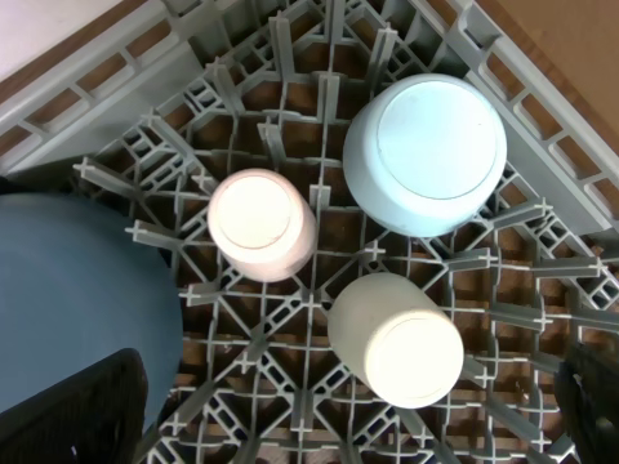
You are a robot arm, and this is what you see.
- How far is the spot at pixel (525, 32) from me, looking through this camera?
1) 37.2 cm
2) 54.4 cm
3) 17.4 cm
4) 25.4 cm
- 1) 37.2 cm
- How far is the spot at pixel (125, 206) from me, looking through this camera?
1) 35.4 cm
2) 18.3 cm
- 1) 35.4 cm
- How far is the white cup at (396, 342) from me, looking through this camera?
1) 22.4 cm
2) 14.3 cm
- 1) 22.4 cm
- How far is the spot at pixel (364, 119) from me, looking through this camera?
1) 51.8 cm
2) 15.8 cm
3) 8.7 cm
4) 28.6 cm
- 4) 28.6 cm
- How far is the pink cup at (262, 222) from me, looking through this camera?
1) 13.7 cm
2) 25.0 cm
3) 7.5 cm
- 2) 25.0 cm
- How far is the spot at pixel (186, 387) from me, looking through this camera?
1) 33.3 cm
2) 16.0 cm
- 1) 33.3 cm
